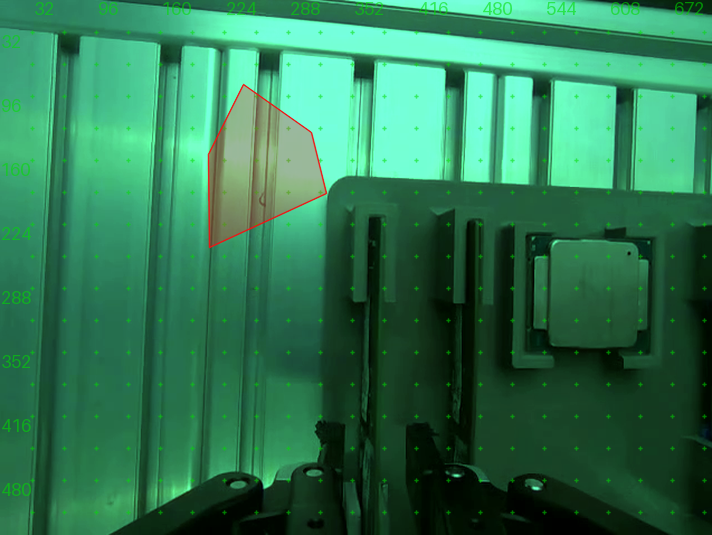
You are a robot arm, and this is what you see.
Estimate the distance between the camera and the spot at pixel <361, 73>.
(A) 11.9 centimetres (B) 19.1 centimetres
B
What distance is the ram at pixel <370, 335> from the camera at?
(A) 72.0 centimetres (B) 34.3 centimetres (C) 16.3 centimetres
C
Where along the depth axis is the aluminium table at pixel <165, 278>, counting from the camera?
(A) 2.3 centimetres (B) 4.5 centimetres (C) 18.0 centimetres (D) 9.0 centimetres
C
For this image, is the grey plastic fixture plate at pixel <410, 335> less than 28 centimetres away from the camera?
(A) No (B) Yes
B
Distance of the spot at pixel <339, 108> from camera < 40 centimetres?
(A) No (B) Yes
B
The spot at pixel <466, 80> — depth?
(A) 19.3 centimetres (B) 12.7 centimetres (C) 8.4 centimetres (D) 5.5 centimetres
A
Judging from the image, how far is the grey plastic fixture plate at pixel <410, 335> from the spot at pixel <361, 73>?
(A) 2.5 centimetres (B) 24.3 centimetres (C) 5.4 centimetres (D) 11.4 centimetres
D
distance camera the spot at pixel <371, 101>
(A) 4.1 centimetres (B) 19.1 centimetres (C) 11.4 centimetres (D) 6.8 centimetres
B
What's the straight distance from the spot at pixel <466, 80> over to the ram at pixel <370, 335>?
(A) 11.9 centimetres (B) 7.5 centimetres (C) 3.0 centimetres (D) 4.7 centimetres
A
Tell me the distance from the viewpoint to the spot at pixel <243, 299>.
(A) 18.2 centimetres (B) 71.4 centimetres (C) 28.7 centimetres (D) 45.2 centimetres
A
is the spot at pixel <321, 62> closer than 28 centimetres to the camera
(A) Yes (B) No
A
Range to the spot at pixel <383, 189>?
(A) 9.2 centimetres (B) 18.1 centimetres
B
